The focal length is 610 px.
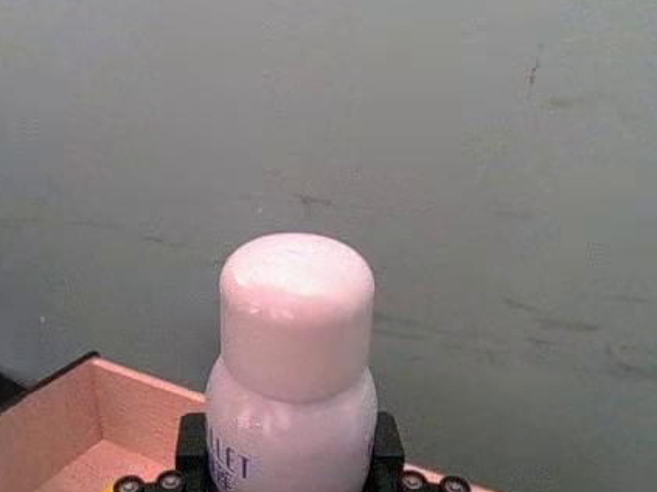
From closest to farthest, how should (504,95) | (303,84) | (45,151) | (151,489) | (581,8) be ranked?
(151,489)
(581,8)
(504,95)
(303,84)
(45,151)

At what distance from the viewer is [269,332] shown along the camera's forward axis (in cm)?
12.4

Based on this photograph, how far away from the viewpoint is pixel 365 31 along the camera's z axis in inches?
11.10

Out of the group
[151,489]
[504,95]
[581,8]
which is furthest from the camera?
[504,95]

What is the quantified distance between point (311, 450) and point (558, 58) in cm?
19.0

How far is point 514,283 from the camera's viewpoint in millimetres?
289

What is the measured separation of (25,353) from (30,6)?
312 mm

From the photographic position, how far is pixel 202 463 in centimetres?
14.3

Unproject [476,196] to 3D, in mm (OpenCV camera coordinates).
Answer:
(65, -22, 284)

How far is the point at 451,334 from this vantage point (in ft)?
1.030

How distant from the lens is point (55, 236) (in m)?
0.456

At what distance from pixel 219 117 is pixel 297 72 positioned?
58 mm

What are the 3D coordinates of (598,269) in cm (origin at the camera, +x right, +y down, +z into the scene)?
(11.2, 1.0, 26.9)

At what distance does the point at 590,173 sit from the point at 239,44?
0.588 feet

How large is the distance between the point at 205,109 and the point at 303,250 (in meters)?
0.232

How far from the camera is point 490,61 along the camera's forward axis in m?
0.261

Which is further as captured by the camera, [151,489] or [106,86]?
[106,86]

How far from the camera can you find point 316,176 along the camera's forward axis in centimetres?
32.2

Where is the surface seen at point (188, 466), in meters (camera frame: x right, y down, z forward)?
(-0.033, 0.053, 0.143)

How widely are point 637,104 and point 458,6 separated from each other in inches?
3.11

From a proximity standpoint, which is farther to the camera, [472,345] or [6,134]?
[6,134]

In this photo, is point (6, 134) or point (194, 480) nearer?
point (194, 480)

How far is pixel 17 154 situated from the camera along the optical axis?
0.446 m
